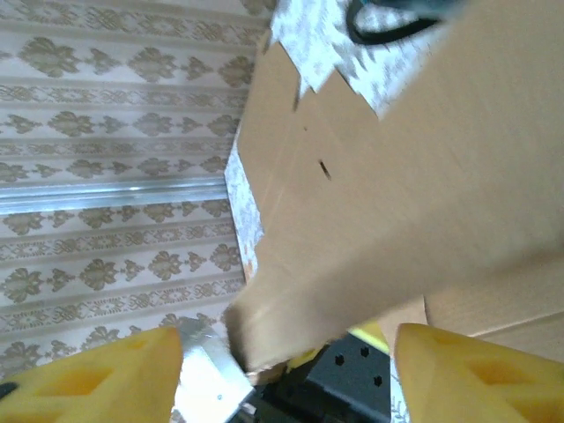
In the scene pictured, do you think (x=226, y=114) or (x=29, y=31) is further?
(x=226, y=114)

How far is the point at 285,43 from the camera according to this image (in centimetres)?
45.1

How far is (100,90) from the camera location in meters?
0.54

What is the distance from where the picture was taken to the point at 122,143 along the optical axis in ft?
2.19

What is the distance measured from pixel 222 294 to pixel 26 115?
0.50m

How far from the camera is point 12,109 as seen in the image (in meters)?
0.54

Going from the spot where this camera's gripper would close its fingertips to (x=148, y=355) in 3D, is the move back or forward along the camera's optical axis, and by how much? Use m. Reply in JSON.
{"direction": "back", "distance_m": 0.019}

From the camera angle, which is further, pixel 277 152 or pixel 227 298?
pixel 227 298

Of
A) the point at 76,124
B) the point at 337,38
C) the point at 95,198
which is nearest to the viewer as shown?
the point at 337,38

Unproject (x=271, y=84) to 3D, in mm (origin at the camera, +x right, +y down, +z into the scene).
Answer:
(-18, -183, 494)

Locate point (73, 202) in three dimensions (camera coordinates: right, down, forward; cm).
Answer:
(-46.8, -2.0, 75.6)

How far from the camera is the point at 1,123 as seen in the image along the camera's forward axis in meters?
0.55

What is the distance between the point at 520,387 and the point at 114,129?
0.69 metres

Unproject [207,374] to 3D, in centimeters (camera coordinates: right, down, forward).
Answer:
(-3.4, 7.2, 15.0)

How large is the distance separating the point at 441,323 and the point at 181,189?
2.338 ft

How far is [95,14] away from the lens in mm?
433

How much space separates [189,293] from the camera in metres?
0.76

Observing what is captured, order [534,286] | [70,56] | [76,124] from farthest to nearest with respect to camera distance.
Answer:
1. [76,124]
2. [70,56]
3. [534,286]

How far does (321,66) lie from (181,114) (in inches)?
13.79

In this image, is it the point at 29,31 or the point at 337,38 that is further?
the point at 29,31

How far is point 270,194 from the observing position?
525mm

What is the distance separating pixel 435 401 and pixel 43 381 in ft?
0.26

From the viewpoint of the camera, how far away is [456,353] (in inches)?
2.83

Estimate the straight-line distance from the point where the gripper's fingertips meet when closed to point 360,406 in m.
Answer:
0.11

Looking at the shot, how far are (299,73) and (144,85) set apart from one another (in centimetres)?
28.3

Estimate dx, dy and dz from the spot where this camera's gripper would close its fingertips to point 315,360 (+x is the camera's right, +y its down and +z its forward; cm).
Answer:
(1.5, 4.0, 8.0)

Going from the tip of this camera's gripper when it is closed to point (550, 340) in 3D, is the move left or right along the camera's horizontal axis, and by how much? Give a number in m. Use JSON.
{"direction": "right", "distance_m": 0.140}
